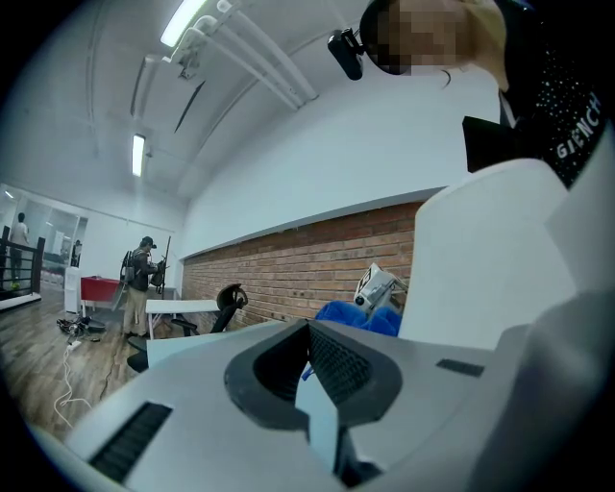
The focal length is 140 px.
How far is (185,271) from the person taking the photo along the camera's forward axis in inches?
112.23

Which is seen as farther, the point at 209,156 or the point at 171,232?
the point at 171,232

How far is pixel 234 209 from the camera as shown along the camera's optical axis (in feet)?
4.705

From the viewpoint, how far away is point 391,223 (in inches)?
27.91

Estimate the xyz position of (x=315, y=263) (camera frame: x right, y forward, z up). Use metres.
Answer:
(0.057, 0.930, -0.107)

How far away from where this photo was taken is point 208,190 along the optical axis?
7.488 feet

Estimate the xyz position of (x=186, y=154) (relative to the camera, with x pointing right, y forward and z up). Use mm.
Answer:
(-2208, 1942, 1718)

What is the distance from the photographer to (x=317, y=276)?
2.975 feet

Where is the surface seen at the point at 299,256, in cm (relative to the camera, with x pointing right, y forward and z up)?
(-5.3, 101.7, -6.3)

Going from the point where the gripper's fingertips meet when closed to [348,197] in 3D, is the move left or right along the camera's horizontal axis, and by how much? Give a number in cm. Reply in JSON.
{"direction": "right", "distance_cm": 21.2}

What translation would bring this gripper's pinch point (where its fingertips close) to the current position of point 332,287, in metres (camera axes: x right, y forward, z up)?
(0.147, 0.724, -0.188)

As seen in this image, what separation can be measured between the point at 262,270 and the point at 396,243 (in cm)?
101.8

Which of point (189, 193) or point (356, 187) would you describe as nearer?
point (356, 187)

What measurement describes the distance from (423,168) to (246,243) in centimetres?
151.5

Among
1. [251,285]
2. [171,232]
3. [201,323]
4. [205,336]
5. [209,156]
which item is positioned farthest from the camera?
[171,232]

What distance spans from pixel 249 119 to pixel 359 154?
180.5 cm

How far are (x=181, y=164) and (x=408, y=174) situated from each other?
365.0 cm

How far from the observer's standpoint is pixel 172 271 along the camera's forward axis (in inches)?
114.34

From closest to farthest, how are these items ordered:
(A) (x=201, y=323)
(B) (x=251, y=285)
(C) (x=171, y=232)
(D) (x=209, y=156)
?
1. (B) (x=251, y=285)
2. (A) (x=201, y=323)
3. (D) (x=209, y=156)
4. (C) (x=171, y=232)

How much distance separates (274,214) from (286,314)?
735 millimetres

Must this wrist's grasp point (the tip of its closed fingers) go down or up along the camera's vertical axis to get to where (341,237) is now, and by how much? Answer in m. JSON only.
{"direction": "up", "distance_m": 0.110}

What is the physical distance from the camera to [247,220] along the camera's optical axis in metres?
1.242

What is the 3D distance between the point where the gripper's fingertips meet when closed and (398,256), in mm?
719

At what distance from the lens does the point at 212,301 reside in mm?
1626

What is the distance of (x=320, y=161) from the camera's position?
884 mm

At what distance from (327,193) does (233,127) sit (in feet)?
6.613
